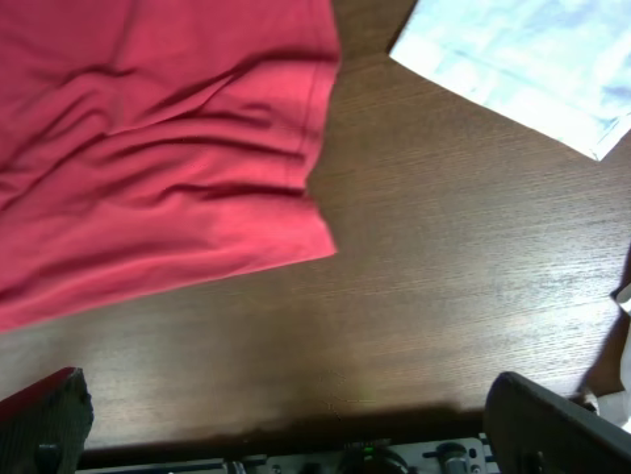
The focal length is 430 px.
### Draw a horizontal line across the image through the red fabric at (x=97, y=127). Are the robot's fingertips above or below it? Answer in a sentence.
In the image, the robot's fingertips are below the red fabric at (x=97, y=127).

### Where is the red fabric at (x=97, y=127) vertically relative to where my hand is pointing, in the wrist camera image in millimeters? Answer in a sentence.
In gripper coordinates, the vertical delta from the gripper's pointing axis to the red fabric is 5 mm up.

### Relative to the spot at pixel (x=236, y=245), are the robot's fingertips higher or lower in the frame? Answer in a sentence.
The robot's fingertips are lower in the frame.

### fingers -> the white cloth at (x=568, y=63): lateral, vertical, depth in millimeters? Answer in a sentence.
In gripper coordinates, the offset from the fingertips to the white cloth at (x=568, y=63) is 197 mm to the right, 57 mm up and 252 mm forward.

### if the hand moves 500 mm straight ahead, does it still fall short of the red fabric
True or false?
false

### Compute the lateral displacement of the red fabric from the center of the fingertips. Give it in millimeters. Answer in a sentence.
The off-center distance of the red fabric from the gripper centerline is 165 mm to the left.

